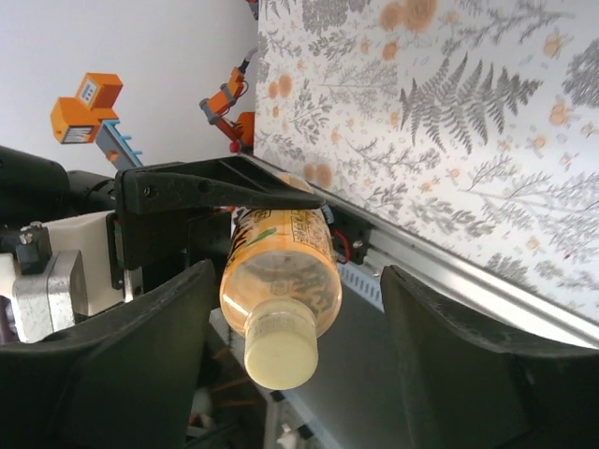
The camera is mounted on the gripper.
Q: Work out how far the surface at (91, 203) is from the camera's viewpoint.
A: 26.0 centimetres.
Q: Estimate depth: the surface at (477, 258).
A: 40.2 centimetres.
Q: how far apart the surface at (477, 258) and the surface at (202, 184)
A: 31.6 centimetres.
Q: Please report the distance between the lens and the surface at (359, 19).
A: 48.0 centimetres.
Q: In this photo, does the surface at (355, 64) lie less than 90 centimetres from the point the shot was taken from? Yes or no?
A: Yes.
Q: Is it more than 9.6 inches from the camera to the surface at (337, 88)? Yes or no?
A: Yes.
